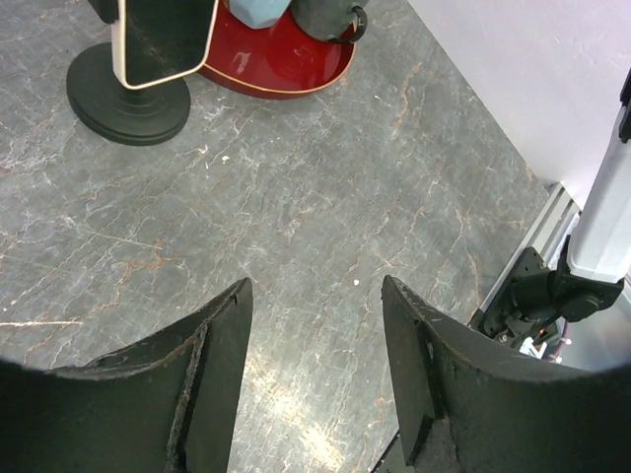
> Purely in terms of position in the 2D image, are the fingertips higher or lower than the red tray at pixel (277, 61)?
lower
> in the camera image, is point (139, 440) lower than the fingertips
yep
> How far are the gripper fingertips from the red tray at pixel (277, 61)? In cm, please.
approx. 42.7 centimeters
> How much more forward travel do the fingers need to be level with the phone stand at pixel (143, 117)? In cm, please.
approx. 24.9 centimeters
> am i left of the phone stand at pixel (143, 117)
nope
